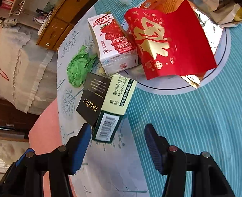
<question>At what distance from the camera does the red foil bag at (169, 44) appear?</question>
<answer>11.7 cm</answer>
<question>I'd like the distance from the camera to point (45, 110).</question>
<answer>82.4 cm</answer>
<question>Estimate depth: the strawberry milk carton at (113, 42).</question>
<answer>15.0 cm</answer>
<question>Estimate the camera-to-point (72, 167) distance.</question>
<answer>6.7 cm</answer>
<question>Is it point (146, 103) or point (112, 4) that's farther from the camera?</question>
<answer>point (112, 4)</answer>
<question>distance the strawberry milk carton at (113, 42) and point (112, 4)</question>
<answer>20.6 cm</answer>
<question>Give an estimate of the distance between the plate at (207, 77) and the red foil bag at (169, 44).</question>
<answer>6.1 cm</answer>
